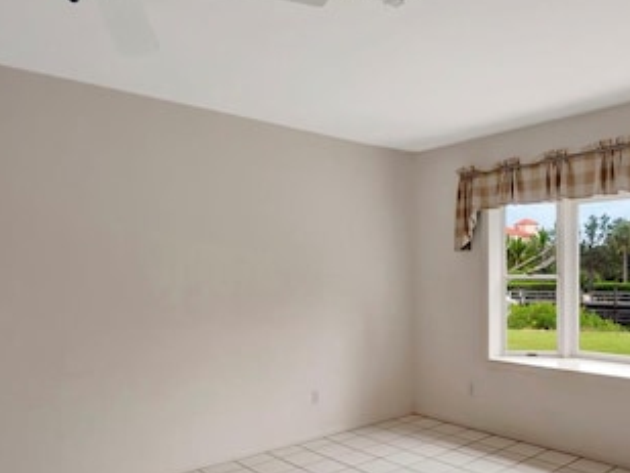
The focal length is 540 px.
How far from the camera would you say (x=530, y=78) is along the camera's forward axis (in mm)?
3114

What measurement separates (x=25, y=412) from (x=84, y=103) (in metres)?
1.86

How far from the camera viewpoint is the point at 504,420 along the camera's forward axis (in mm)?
4188

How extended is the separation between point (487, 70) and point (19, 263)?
2.90 meters

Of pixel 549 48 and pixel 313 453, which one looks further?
pixel 313 453

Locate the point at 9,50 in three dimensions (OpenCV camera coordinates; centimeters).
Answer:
(-154, -96, 317)

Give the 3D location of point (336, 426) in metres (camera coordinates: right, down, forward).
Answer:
(0.22, 1.63, 4.57)

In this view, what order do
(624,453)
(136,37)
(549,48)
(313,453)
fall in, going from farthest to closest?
(313,453)
(624,453)
(549,48)
(136,37)

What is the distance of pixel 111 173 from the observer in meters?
3.71

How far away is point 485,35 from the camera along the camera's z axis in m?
2.58

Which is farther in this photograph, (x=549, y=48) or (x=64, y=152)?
(x=64, y=152)

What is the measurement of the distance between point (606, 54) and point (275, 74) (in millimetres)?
1860

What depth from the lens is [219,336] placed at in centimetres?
405

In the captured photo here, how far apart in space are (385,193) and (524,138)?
4.51ft

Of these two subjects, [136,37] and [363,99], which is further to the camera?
[363,99]

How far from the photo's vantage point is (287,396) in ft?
14.2

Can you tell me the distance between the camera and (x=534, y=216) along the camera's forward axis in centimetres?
443

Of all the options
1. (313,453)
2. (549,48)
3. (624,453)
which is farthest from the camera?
(313,453)

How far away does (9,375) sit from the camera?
335cm

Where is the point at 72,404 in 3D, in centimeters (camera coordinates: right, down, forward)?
(-141, 102, 351)

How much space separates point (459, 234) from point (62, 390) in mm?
3117

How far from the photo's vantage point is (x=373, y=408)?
15.8 ft

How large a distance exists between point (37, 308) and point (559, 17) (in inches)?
127
